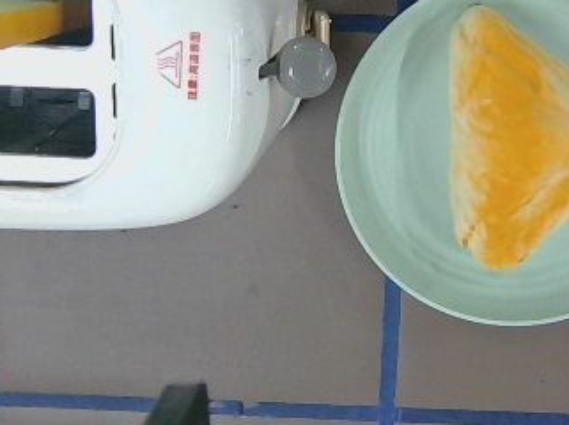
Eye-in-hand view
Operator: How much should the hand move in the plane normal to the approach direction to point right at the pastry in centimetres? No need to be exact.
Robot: 6 cm to the right, 1 cm up.
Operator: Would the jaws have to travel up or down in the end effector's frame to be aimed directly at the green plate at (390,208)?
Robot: Down.
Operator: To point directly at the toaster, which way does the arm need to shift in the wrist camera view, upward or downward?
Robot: Up.
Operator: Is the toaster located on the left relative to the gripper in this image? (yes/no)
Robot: Yes.
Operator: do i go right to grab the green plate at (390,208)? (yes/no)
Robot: No.
